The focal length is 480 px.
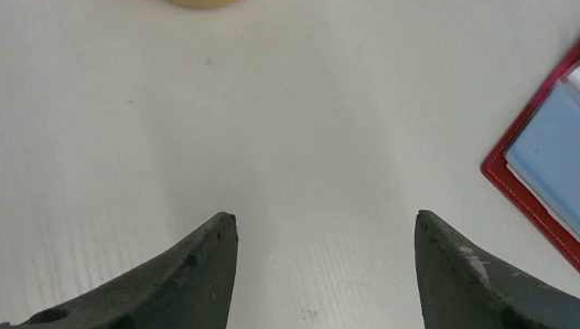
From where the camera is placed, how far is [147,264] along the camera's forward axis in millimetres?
105

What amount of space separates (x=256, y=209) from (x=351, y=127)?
0.224ft

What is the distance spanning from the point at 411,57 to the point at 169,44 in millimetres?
135

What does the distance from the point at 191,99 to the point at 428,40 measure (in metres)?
0.143

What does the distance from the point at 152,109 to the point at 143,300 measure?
0.556 ft

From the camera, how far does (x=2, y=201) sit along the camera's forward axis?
8.69 inches

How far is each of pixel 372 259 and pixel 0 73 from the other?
200 millimetres

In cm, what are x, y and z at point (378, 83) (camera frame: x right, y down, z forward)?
(5.1, -4.6, 26.8)

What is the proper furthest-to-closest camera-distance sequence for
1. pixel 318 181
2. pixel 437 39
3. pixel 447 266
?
pixel 437 39, pixel 318 181, pixel 447 266

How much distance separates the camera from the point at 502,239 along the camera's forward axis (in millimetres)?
269

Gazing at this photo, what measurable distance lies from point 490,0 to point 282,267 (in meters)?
0.210

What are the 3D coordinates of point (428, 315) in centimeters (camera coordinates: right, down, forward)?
(3.7, 4.0, 12.4)

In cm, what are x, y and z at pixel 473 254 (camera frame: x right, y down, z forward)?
(4.1, 2.0, 10.2)

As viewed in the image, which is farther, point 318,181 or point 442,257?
point 318,181

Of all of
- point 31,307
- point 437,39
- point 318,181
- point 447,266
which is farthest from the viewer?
point 437,39

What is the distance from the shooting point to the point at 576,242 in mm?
274

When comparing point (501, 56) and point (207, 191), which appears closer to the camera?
point (207, 191)

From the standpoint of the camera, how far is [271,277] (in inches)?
9.40

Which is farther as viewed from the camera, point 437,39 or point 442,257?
point 437,39

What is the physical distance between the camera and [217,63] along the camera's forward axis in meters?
0.250

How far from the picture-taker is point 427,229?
12.6cm

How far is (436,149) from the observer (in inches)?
10.57

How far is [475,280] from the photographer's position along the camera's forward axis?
0.287 ft
